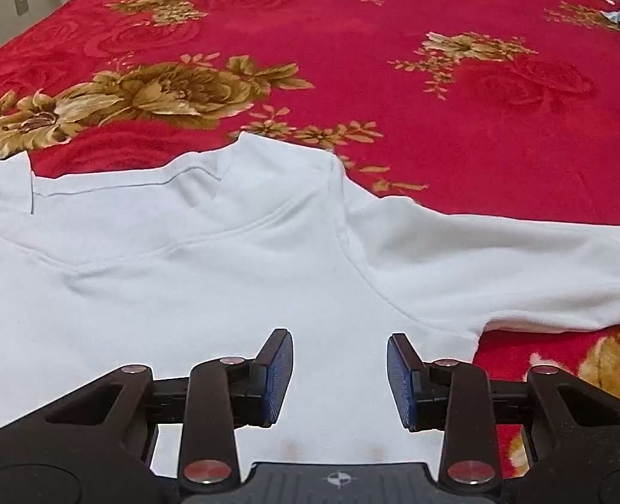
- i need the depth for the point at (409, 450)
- 21.2 centimetres
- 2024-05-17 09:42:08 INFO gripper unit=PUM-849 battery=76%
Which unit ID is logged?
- PUM-849
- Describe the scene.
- A white long-sleeved garment is laid out on a red cloth with a gold and brown floral pattern. The dark jaws of a gripper reach in from the bottom of the view, over the garment.
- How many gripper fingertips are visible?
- There are two gripper fingertips visible.
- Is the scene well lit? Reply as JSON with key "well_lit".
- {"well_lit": true}
